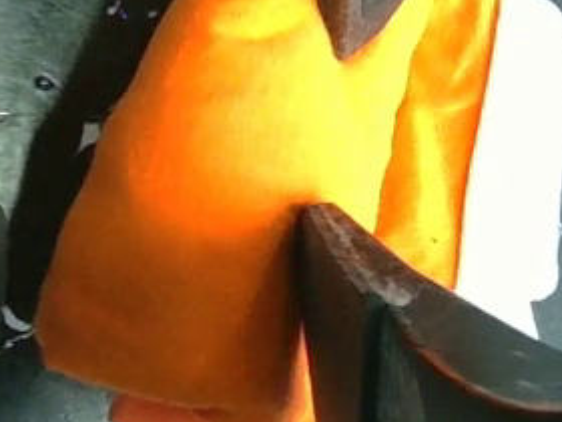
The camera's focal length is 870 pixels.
**Question:** What's the distance from my viewpoint to point [434, 179]? Give it in metres. Round it.
**Answer:** Seen from the camera, point [434, 179] lies at a depth of 0.18 metres.

**Question:** What's the distance from my viewpoint to point [494, 29]? Give it in metres. Round it.
**Answer:** Seen from the camera, point [494, 29] lies at a depth of 0.19 metres.

**Question:** What's the distance from my viewpoint to point [310, 250]? Give it in metres. Round it.
**Answer:** Seen from the camera, point [310, 250] lies at a depth of 0.14 metres.

**Question:** What's the distance from my viewpoint to point [133, 282]? Give it in metres. Round it.
**Answer:** Seen from the camera, point [133, 282] lies at a depth of 0.14 metres.

**Question:** What's the distance from my viewpoint to point [77, 139]? Give it in metres. Round it.
**Answer:** Seen from the camera, point [77, 139] lies at a depth of 0.16 metres.

**Question:** What's the distance from my viewpoint to point [320, 292]? Give it in metres. Round it.
**Answer:** Seen from the camera, point [320, 292] lies at a depth of 0.13 metres.

**Question:** What depth would a depth sensor at the camera report for point [179, 15]? Give it in metres. Round it.
**Answer:** The camera depth at point [179, 15] is 0.15 metres.

